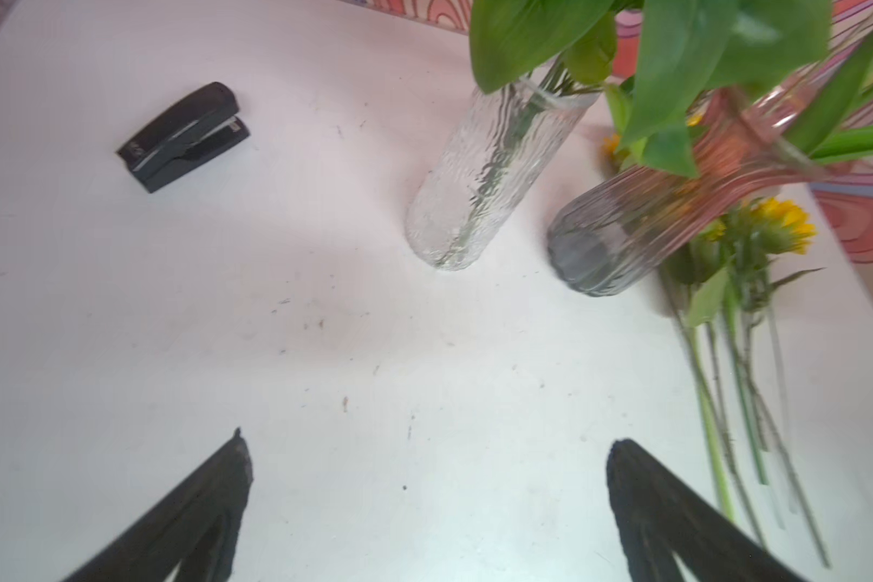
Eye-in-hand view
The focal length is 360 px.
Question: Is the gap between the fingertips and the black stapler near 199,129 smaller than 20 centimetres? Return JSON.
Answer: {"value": false}

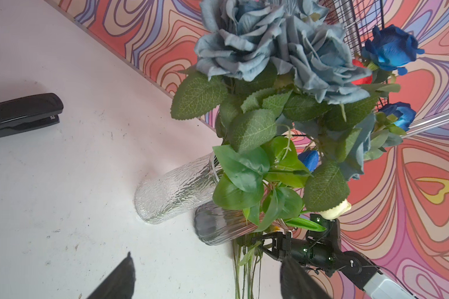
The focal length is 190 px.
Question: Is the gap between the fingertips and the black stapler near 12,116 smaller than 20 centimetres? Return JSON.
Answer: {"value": false}

